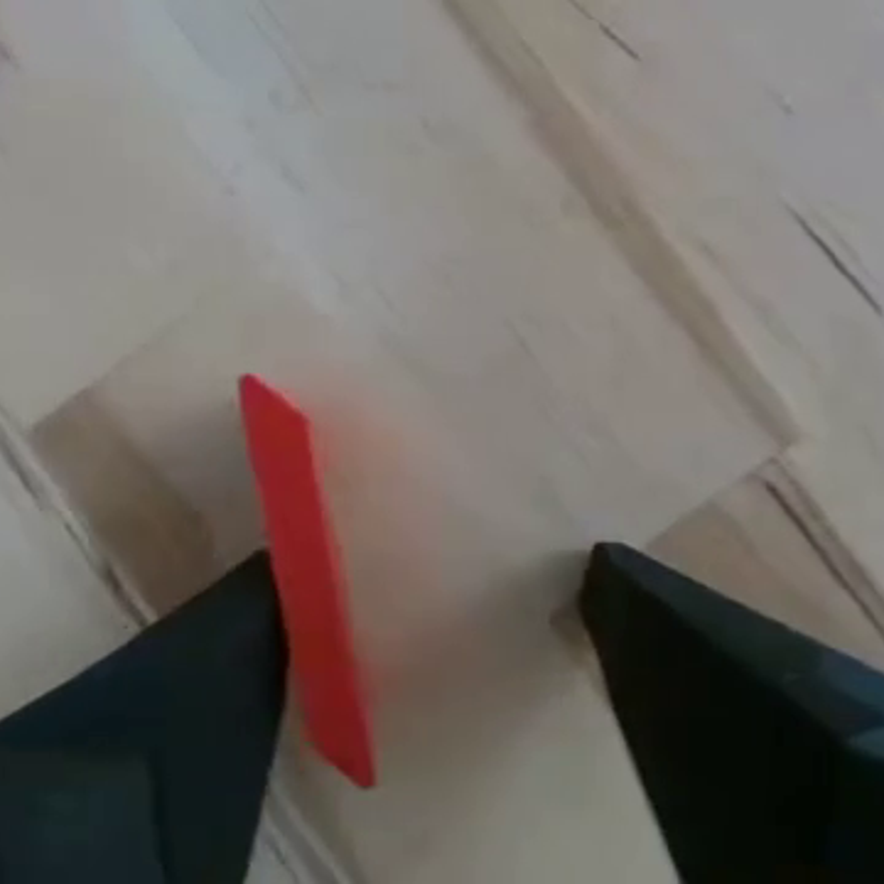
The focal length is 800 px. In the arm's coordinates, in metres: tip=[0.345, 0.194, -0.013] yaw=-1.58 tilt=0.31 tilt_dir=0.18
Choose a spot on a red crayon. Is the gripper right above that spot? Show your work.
Red crayon: at (303, 578)
Where the gripper would land: (455, 578)
Offset right in the picture ≈ -0.018 m
Offset up in the picture ≈ 0.004 m
Picture right, in the arm's axes = (cos(yaw), sin(yaw)) = (cos(-1.58), sin(-1.58)) = (-0.009, -1.000)
Picture up, in the arm's axes = (-sin(yaw), cos(yaw)) = (1.000, -0.009)
Move = offset right × picture right + offset up × picture up = -0.018 × (-0.009, -1.000) + 0.004 × (1.000, -0.009) = (0.004, 0.018) m
Target = tip + move = (0.345, 0.194) + (0.004, 0.018) = (0.349, 0.212) m
Distance to move = √(0.004² + 0.018²) = 0.018 m
Lined up (within 0.02 m)? 0.018 < 0.02, so yes
